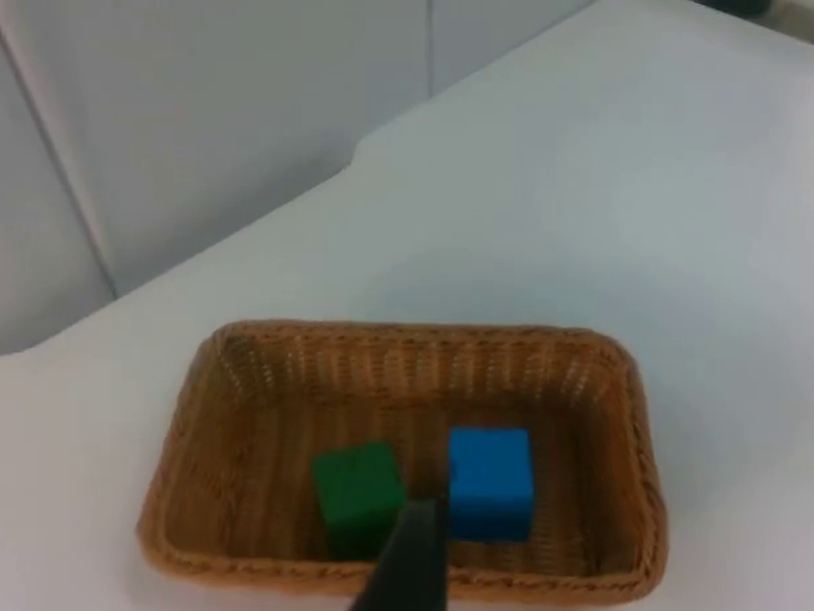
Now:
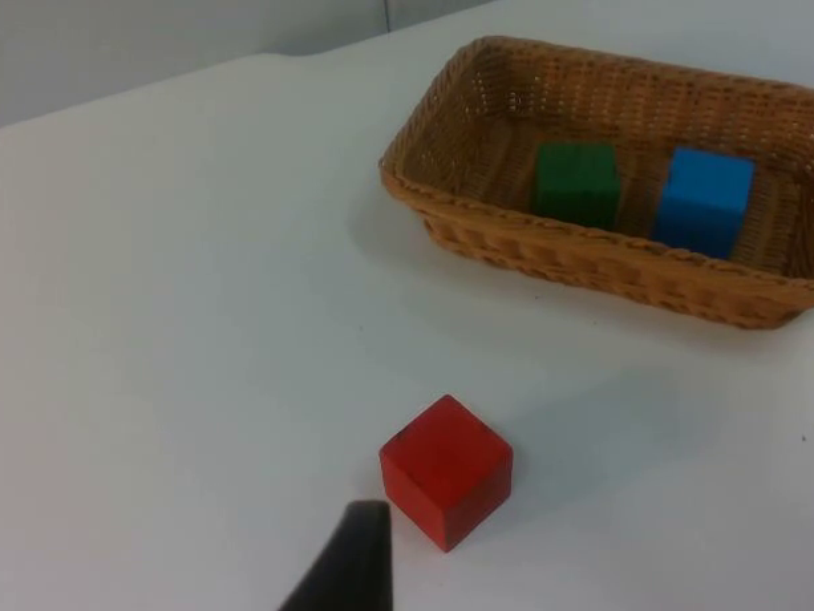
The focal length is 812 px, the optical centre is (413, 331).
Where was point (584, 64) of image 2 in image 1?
[336, 338]
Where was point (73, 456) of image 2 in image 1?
out of view
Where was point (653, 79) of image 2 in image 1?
[406, 342]
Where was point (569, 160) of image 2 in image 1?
[347, 472]
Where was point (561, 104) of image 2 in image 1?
[321, 376]
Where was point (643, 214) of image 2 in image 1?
[433, 487]
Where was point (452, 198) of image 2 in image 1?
[231, 563]
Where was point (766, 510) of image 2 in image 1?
out of view
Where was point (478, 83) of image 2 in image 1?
[229, 376]
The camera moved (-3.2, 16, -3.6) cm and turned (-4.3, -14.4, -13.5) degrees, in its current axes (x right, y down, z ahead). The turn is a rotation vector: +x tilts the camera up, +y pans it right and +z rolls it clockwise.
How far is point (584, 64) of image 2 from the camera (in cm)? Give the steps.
Match in image 1: (336, 338)
Lens distortion: small
With the camera's turn undone = (336, 338) rotated by (4.3, 14.4, 13.5) degrees = (547, 283)
Disparity in y = 283 − 64 = 219 px
Pixels from centre = 283 − 331 = -48 px
Depth = (focal length × move down − pixels from centre × move ahead) ÷ disparity = (812 × 16 − (-48) × (-3.6)) ÷ 219 = (12992 − 172.8) ÷ 219 = 12819.2 ÷ 219 = 58.5 cm
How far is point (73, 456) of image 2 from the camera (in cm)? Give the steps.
Match in image 1: out of view, so can't triangulate
Depth ≈ 47.4 cm
